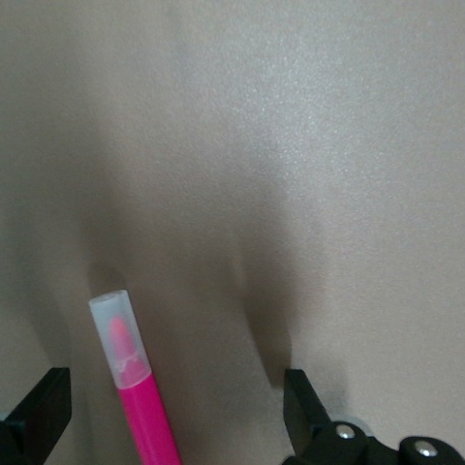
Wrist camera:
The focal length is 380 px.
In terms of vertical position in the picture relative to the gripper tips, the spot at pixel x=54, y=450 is further down.
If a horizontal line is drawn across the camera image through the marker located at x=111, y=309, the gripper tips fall below it.
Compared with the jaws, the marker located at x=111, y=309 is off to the left.
